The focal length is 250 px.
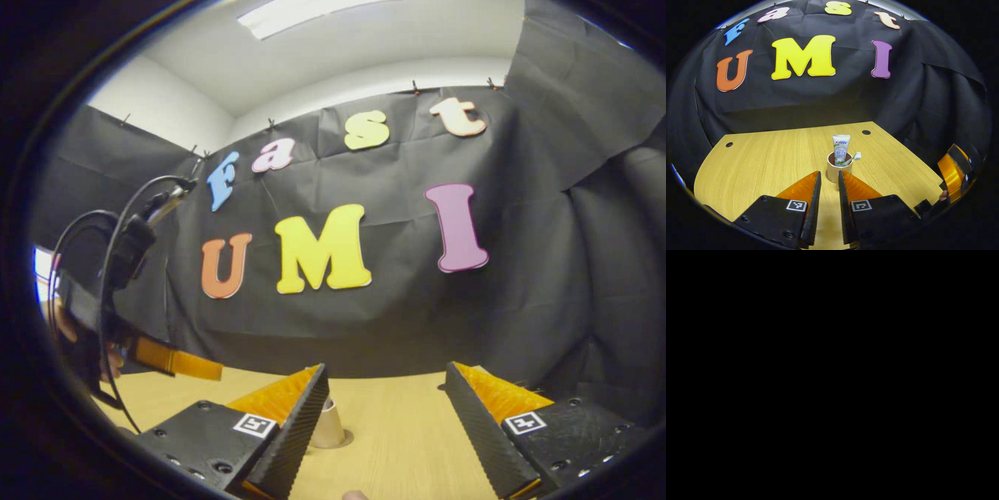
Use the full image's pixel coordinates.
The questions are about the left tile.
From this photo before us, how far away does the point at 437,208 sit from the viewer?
2.124 ft

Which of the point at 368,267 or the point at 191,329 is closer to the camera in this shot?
the point at 368,267

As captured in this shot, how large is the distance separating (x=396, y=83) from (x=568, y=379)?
2406 millimetres

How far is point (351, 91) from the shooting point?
1.696 m

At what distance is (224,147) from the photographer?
144.9cm

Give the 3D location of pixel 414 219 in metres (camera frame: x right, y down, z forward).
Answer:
(0.249, -0.109, 0.710)

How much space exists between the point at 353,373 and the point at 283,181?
916 mm

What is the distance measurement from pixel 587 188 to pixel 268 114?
2.654m

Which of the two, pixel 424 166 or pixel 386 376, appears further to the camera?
pixel 424 166

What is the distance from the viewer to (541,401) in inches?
2.22

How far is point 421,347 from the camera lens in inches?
24.74

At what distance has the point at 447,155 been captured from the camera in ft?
2.390

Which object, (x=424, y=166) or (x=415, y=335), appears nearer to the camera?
(x=415, y=335)

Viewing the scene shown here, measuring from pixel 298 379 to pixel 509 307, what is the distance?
66.5 centimetres

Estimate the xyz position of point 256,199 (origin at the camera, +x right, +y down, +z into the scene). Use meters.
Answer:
(-0.376, -0.269, 1.089)

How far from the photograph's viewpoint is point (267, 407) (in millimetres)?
90

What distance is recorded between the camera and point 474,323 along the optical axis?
1.887 ft

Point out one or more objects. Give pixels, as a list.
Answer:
- cup (331,429)
